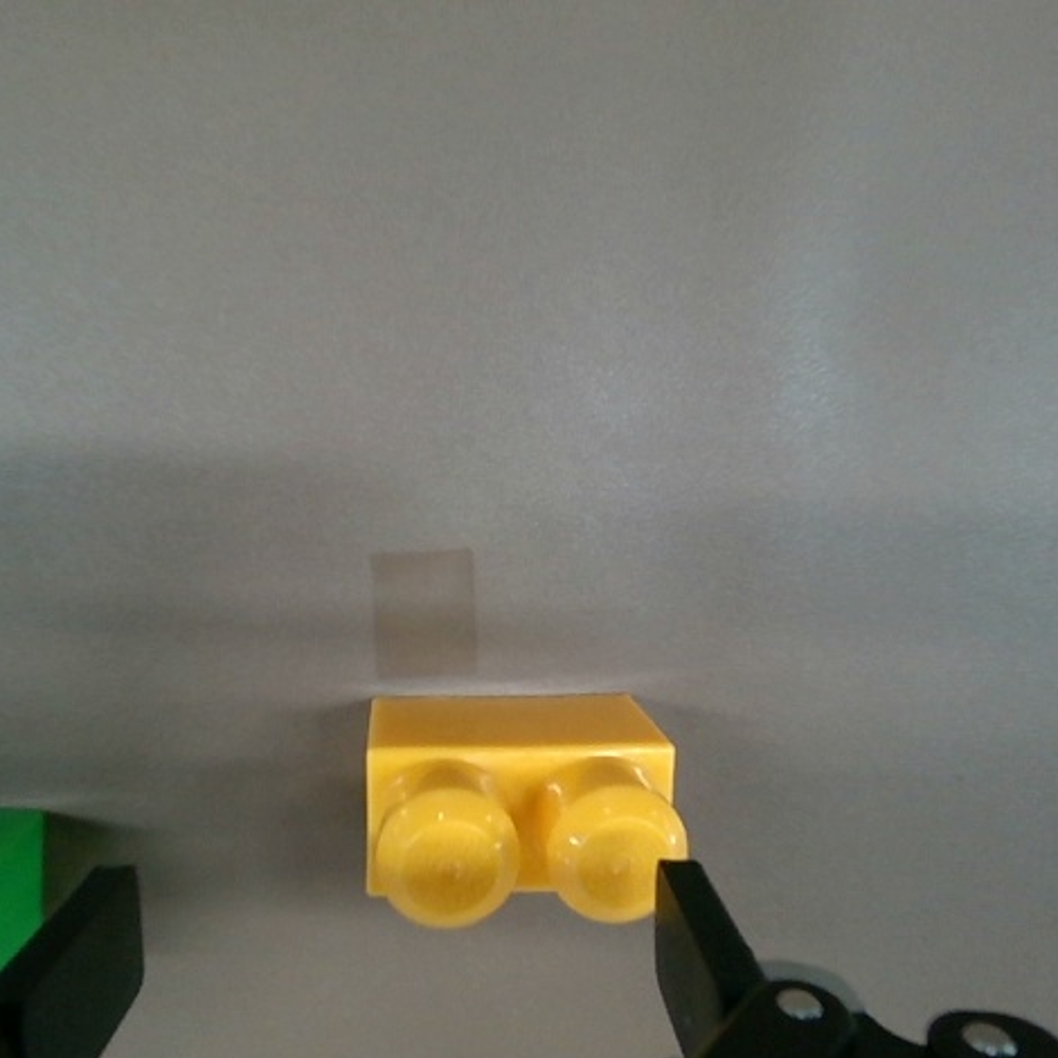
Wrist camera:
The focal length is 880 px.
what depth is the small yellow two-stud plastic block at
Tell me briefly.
Its depth is about 0.169m.

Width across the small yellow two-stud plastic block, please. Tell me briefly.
It measures about 0.059m.

